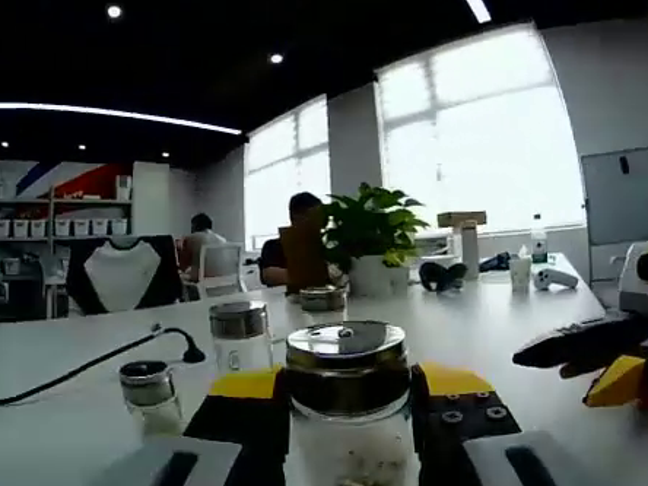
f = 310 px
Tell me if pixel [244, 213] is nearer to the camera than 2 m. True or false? False.
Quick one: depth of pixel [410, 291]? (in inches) 38.3 in.
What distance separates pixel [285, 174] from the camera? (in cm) 374.2 cm.
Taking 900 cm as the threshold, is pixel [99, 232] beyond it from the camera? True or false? False.
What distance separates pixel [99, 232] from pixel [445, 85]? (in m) 4.787 m.
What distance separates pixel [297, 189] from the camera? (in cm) 359.4 cm.
